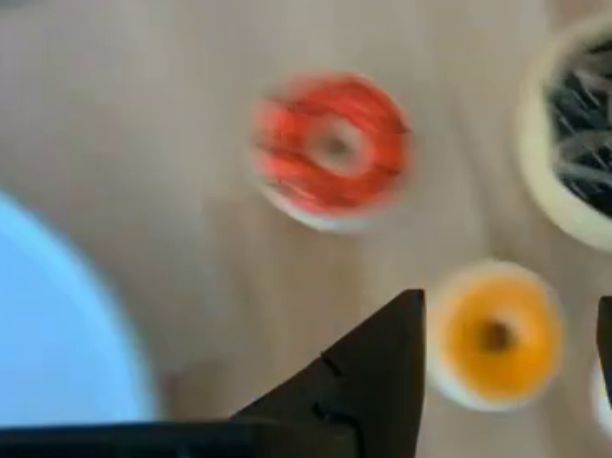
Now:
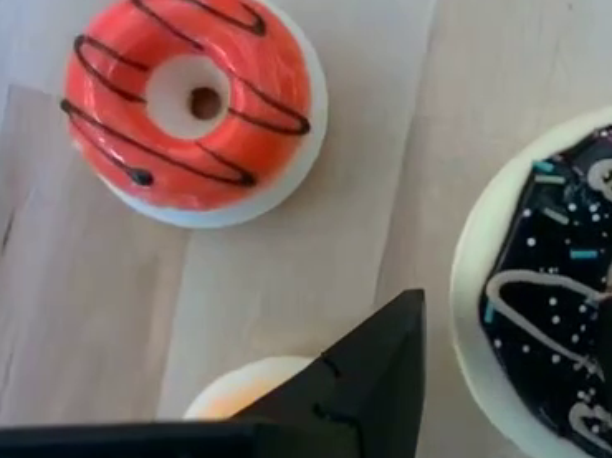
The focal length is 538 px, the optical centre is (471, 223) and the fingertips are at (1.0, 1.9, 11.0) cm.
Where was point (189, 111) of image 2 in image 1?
[332, 152]
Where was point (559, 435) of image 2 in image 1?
out of view
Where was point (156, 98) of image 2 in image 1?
[312, 151]
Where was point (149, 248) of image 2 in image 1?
[337, 255]
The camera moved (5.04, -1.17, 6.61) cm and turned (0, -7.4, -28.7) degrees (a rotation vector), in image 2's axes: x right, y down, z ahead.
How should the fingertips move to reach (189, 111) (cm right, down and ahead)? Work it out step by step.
Same point in image 1: (332, 152)
Lens distortion: small
With the camera's turn undone = (332, 152) rotated by (0, 7.4, 28.7) degrees = (451, 113)
Disparity in x = 451 - 189 = 262 px
Pixels from centre = 451 - 471 = -20 px
Depth = (focal length * move right - pixels from centre * move ahead) / disparity = (538 * 5.04 - (-20) * 6.61) / 262 = (2711.52 - (-132.2)) / 262 = 2843.72 / 262 = 10.9 cm
Right of the camera = (x - centre x) * depth / focal length = (189 - 471) * 10.9 / 538 = -5.7 cm
Down from the camera = (y - centre y) * depth / focal length = (111 - 223) * 10.9 / 538 = -2.3 cm
Offset = (right, down, depth) - fingertips = (-5.7, -2.3, 10.9) - (1.0, 1.9, 11.0) = (-6.7, -4.2, -0.1) cm
Is that point where the fingertips would close? no
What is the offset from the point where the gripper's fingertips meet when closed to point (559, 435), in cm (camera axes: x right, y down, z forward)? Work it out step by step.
Same point in image 1: out of view, so can't triangulate
Depth by eye: about 10.2 cm
Right of the camera = (x - centre x) * depth / focal length = (559 - 471) * 10.2 / 538 = 1.7 cm
Down from the camera = (y - centre y) * depth / focal length = (435 - 223) * 10.2 / 538 = 4.0 cm
Offset = (right, down, depth) - fingertips = (1.7, 4.0, 10.2) - (1.0, 1.9, 11.0) = (0.7, 2.1, -0.8) cm
Is that point where the fingertips would close? maybe
